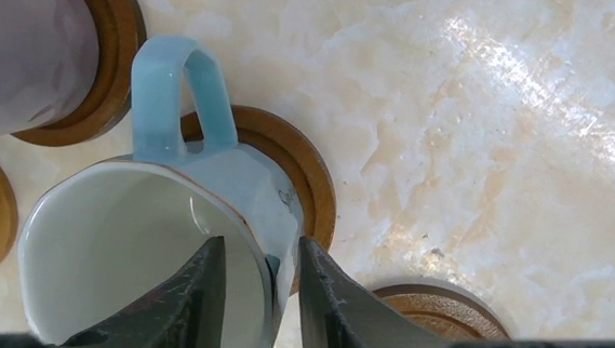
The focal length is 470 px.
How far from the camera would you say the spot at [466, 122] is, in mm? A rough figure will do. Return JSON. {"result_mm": 231}
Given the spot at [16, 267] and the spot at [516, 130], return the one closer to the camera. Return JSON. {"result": "spot at [516, 130]"}
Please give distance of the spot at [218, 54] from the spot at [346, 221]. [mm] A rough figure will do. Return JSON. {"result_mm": 109}
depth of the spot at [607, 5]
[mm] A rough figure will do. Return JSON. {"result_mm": 216}
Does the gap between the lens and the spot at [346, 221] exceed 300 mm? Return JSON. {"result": false}
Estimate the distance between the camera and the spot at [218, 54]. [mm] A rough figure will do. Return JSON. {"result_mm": 240}
